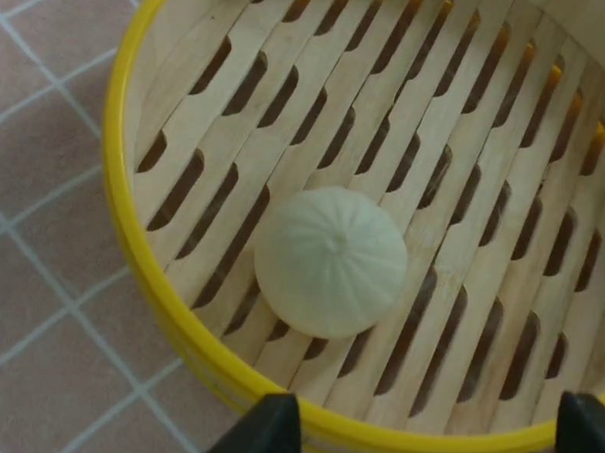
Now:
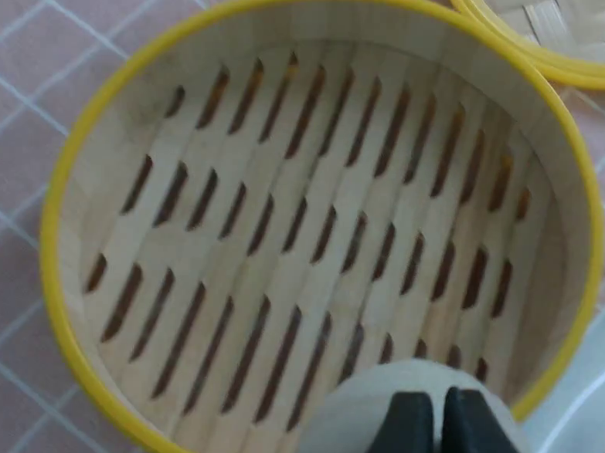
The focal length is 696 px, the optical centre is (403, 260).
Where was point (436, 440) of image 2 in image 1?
on the gripper
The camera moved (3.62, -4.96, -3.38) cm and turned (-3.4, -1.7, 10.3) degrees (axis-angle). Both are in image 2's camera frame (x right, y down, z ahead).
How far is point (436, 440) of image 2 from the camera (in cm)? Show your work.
In image 1: it moves with the camera, so can't triangulate
Depth ~ 10.3 cm
